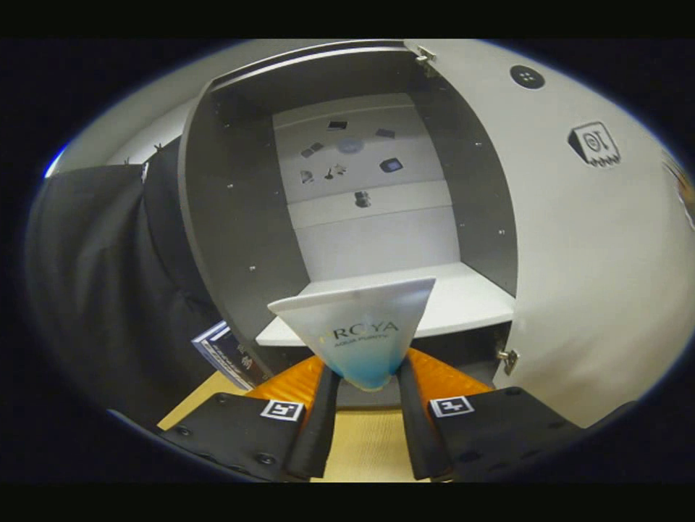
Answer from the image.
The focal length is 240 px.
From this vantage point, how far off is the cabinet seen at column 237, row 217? 33.9 cm.
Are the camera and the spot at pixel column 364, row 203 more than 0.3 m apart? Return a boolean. True
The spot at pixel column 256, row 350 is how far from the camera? 31.2 cm.
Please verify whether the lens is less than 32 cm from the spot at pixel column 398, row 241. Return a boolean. False
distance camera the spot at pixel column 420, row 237 51.1 cm.
